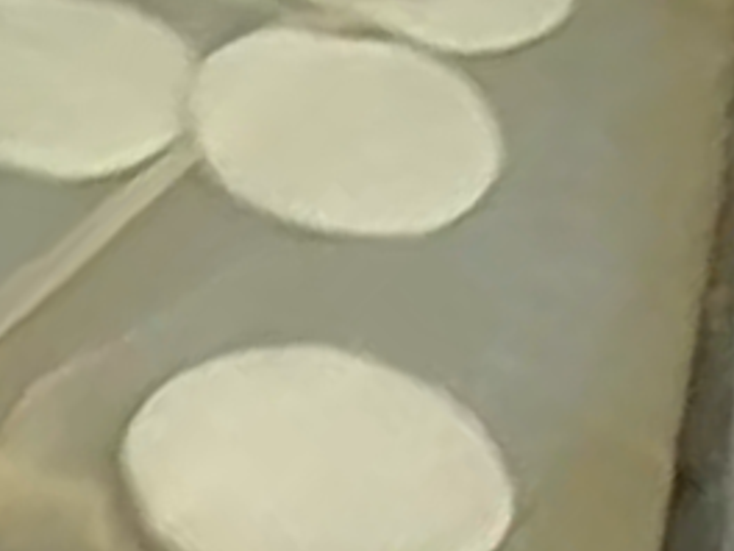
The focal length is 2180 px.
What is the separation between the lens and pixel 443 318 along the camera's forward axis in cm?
79.8

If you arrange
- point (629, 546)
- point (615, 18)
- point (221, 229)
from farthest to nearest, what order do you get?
point (615, 18)
point (221, 229)
point (629, 546)

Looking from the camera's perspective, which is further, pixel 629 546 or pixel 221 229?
pixel 221 229

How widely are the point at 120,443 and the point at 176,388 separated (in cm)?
3.1

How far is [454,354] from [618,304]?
0.075 meters

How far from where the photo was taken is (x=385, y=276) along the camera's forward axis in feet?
2.678

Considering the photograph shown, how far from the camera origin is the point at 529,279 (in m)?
0.828

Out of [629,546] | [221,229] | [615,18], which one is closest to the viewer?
[629,546]

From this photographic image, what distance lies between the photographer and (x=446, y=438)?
74.3 cm

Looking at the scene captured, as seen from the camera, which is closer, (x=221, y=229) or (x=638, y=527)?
(x=638, y=527)

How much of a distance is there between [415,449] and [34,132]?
0.217 meters

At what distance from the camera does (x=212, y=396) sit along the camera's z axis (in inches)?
28.77

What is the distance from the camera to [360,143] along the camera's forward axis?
0.876m

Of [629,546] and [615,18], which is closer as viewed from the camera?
[629,546]

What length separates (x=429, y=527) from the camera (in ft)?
2.321

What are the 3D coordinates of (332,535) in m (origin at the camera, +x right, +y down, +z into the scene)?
(-0.011, 0.083, 0.698)

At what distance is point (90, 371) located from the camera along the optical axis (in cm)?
72.1

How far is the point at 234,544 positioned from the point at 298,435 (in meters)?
0.055

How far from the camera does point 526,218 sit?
0.860 meters

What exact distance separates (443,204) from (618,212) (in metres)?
0.069

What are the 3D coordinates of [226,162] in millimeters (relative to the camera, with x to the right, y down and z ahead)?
(-55, -44, 849)

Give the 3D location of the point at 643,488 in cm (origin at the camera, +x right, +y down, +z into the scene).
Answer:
(9.2, 7.1, 73.1)

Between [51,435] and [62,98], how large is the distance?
21.8cm
